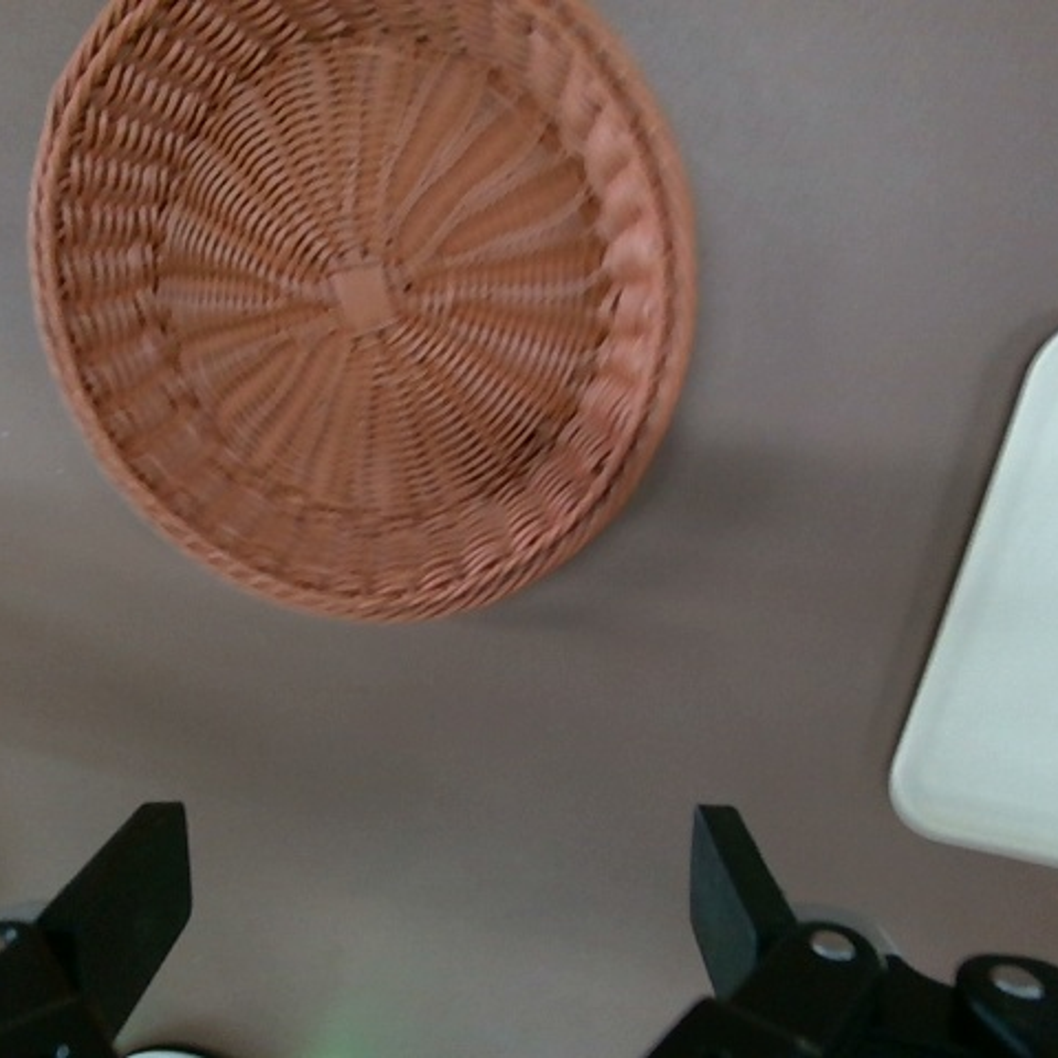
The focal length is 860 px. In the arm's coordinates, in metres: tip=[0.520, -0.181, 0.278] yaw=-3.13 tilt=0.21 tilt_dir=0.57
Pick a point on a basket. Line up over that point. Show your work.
Basket: pixel (364, 247)
Where the gripper would land: (568, 525)
Error right in the image ~ -0.099 m
Error up in the image ~ 0.118 m
Image right, in the arm's axes = (cos(yaw), sin(yaw)) = (cos(-3.13), sin(-3.13)) = (-1.000, -0.012)
Image up, in the arm's axes = (-sin(yaw), cos(yaw)) = (0.012, -1.000)
Move = error right * image right + error up * image up = -0.099 * (-1.000, -0.012) + 0.118 * (0.012, -1.000) = (0.100, -0.117) m
Goal = tip + move = (0.520, -0.181) + (0.100, -0.117) = (0.620, -0.298) m
Distance to move = sqrt(0.100**2 + (-0.117)**2) = 0.154 m
Lined up already (within 0.02 m)? 0.154 >= 0.02, so no
